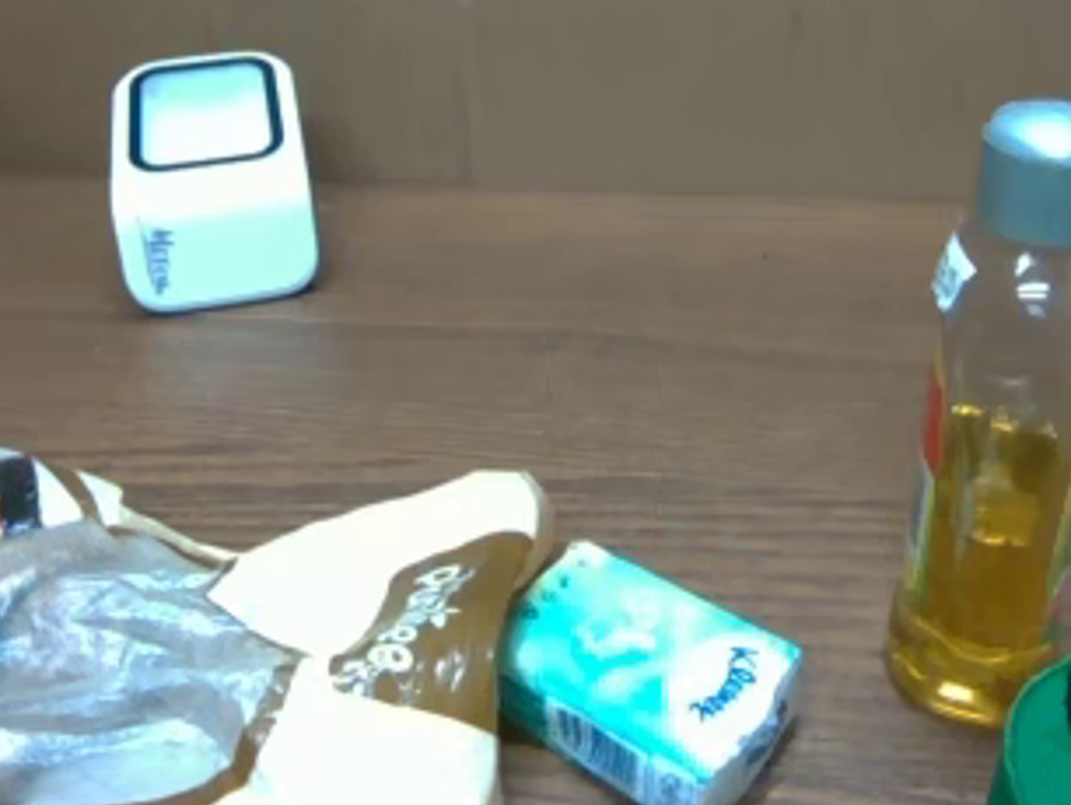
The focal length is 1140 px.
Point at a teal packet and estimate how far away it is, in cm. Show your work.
Pixel: (649, 680)
Opposite edges: (589, 771), (694, 597)
Span in the image = sqrt((694 - 589)^2 + (771 - 597)^2) = 203 px
Physical span ≈ 5.3 cm
Distance = focal length * physical span / span in the image = 1140 * 5.3 / 203 = 29.8 cm
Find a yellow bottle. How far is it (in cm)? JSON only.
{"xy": [1027, 281], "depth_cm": 26.0}
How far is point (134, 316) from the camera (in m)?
0.533
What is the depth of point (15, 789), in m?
0.264
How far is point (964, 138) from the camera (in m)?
0.586
